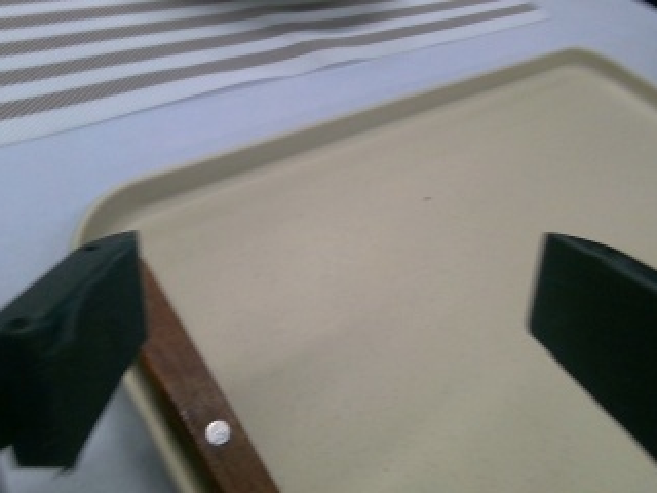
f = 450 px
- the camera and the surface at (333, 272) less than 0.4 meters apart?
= yes
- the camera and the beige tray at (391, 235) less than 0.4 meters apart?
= yes
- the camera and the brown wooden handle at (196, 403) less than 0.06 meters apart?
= no
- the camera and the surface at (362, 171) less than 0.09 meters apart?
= no
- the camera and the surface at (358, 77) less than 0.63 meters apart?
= yes
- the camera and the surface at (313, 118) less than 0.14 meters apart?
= no
